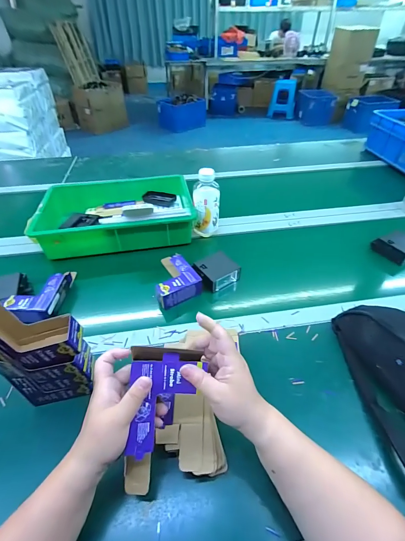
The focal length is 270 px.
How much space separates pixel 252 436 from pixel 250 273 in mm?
1154

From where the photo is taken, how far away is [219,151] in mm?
1286

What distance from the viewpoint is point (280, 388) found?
1.531 feet

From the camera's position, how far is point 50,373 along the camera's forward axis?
1.250 feet

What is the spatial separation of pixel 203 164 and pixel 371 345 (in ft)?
3.588

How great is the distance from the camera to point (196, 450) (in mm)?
366

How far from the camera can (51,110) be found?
1.921 m

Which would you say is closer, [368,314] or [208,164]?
[368,314]

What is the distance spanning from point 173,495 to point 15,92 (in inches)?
78.86

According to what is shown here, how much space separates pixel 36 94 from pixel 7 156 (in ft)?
1.578

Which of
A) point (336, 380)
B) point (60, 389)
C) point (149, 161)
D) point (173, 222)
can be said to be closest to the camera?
point (60, 389)

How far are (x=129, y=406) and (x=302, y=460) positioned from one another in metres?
0.207

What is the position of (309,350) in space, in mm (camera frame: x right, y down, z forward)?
(204, 153, 512)

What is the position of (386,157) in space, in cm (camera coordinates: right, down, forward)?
(78.3, -47.7, 114.1)

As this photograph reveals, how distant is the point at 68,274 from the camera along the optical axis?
0.634m

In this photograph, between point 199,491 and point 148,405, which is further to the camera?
point 199,491

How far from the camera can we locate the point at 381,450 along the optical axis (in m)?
0.393

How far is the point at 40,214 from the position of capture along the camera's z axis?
721mm

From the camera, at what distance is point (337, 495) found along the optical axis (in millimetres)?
287

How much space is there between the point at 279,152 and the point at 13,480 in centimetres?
154.4

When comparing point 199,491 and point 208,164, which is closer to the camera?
point 199,491

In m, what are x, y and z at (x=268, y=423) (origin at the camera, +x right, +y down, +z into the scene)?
(0.080, 0.185, 0.326)

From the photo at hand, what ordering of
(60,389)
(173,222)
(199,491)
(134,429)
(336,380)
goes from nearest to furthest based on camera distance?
(134,429) → (199,491) → (60,389) → (336,380) → (173,222)
